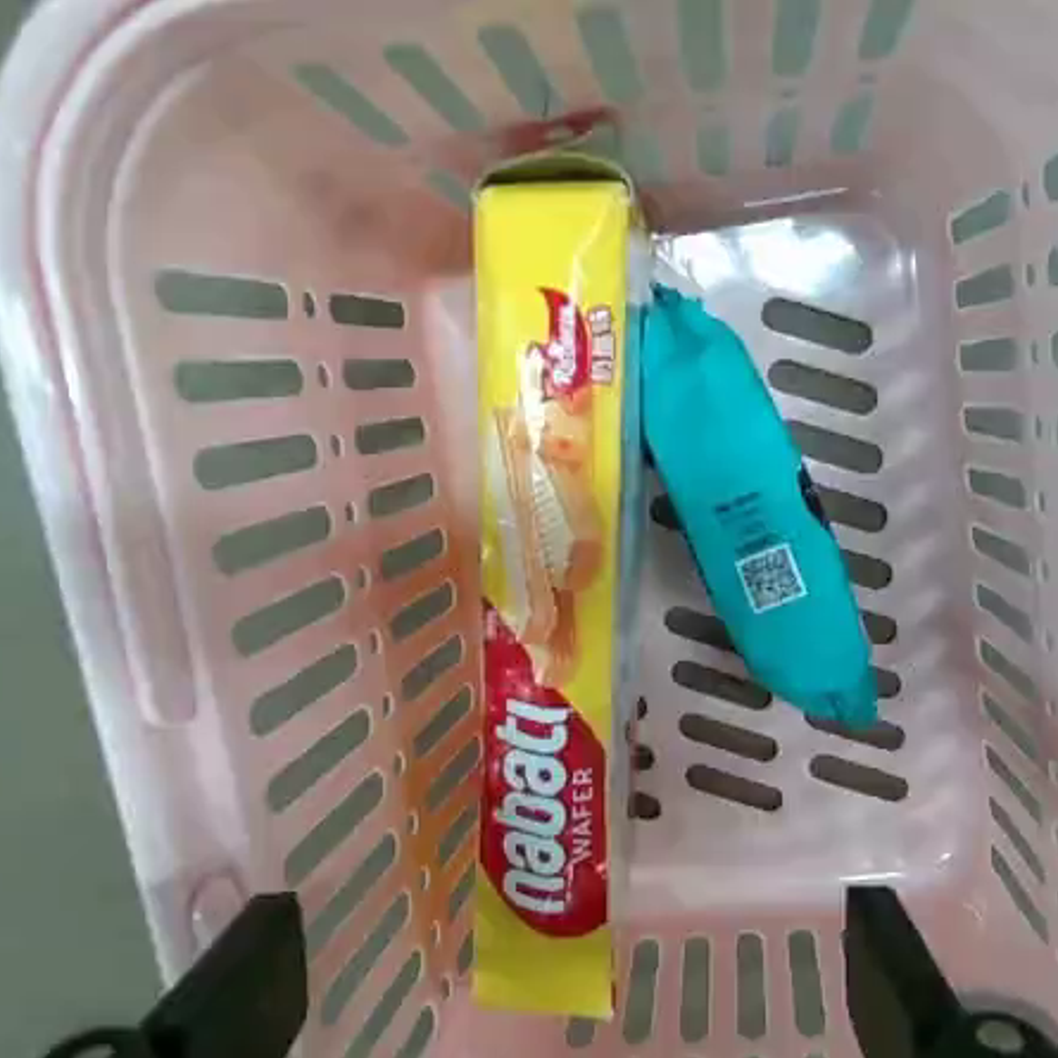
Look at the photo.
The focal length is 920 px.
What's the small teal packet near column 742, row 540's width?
35 mm.
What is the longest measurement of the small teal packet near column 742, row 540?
123 mm.
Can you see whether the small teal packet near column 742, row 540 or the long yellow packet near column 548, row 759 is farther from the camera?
The small teal packet.
